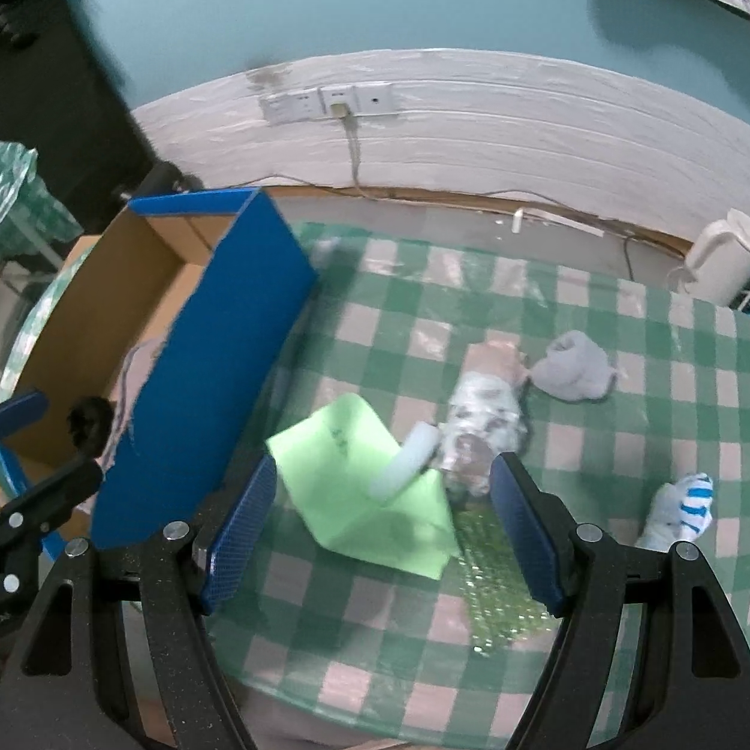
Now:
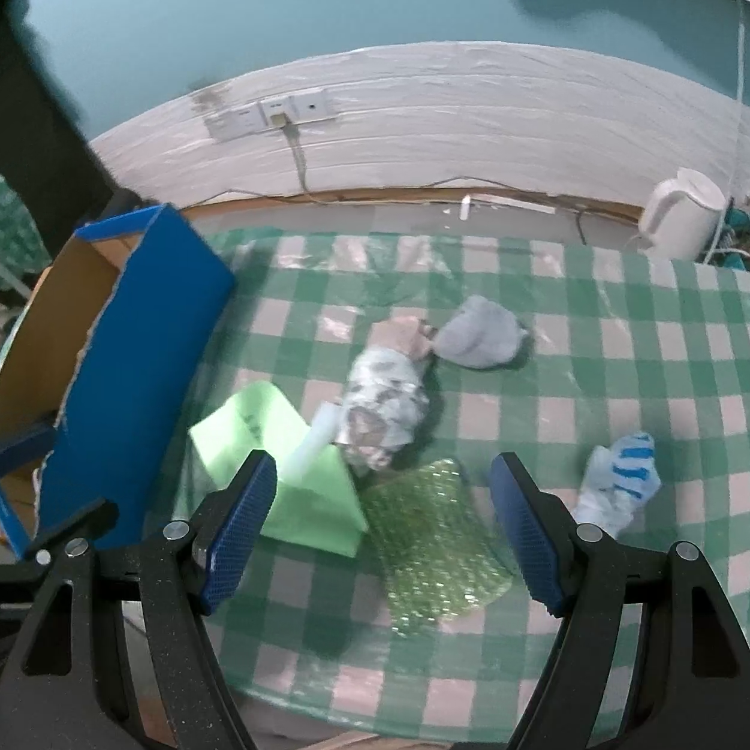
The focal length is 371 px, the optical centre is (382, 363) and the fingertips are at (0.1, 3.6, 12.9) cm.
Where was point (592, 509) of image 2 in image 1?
[659, 541]
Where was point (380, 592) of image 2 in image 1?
[464, 613]
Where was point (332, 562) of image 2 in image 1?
[415, 583]
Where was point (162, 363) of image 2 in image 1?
[239, 363]
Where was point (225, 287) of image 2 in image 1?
[304, 285]
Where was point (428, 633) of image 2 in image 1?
[503, 652]
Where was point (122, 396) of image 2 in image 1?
[195, 398]
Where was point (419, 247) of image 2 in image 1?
[515, 271]
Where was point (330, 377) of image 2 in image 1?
[422, 396]
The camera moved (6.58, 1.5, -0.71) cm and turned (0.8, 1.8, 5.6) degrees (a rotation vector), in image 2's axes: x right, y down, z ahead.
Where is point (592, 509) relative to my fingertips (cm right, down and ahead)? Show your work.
Match in image 1: (659, 541)
Lens distortion: too large to triangulate
Depth ≈ 19.1 cm
Right of the camera ≈ 13.1 cm
Down from the camera ≈ 9.1 cm
Offset = (right, down, depth) - fingertips = (13.1, 9.1, 19.1) - (0.1, 3.6, 12.9) = (13.0, 5.5, 6.2) cm
Would closing now pinch that exact spot? no
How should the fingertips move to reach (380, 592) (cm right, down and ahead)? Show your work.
Match in image 1: (464, 613)
Lens distortion: too large to triangulate
Depth ≈ 21.7 cm
Right of the camera ≈ -0.1 cm
Down from the camera ≈ 15.5 cm
Offset = (right, down, depth) - fingertips = (-0.1, 15.5, 21.7) - (0.1, 3.6, 12.9) = (-0.2, 11.9, 8.8) cm
Would closing now pinch that exact spot? no
